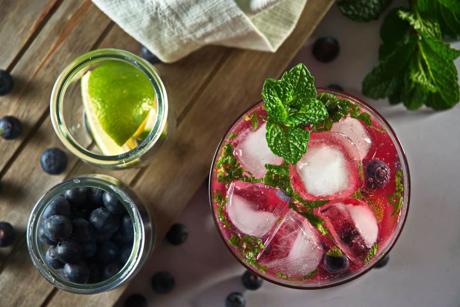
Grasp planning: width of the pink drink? 95 millimeters
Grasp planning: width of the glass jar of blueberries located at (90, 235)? 61 millimeters
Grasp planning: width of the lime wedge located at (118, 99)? 37 millimeters
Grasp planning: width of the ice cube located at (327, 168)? 30 millimeters
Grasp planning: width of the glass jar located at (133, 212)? 65 millimeters
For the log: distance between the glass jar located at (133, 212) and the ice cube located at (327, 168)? 102 millimeters
